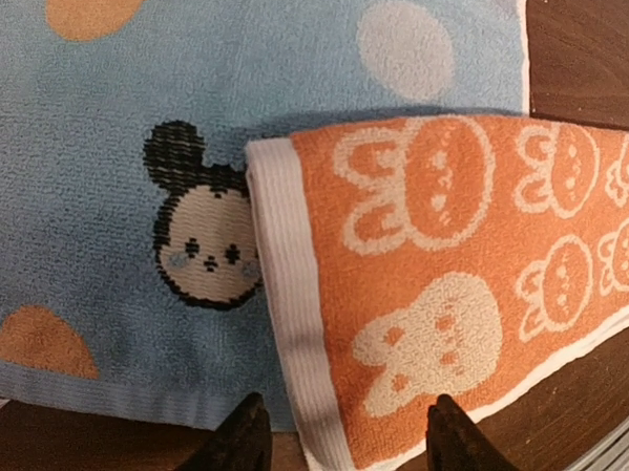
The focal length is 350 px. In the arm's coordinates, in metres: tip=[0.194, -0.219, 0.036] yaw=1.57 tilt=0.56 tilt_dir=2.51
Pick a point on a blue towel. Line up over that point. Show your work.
Blue towel: pixel (143, 72)
Where the gripper would land: (335, 395)
Gap right in the image ≈ -0.063 m
Gap up in the image ≈ 0.105 m
Image right, in the arm's axes = (cos(yaw), sin(yaw)) = (cos(1.57), sin(1.57)) = (0.001, 1.000)
Image up, in the arm's axes = (-sin(yaw), cos(yaw)) = (-1.000, 0.001)
Move = gap right · image right + gap up · image up = -0.063 · (0.001, 1.000) + 0.105 · (-1.000, 0.001) = (-0.105, -0.063) m
Goal = tip + move = (0.194, -0.219) + (-0.105, -0.063) = (0.089, -0.282) m
Distance to move = √((-0.105)² + (-0.063)²) = 0.122 m
Lined up before moving (within 0.02 m)? 0.122 ≥ 0.02, so no
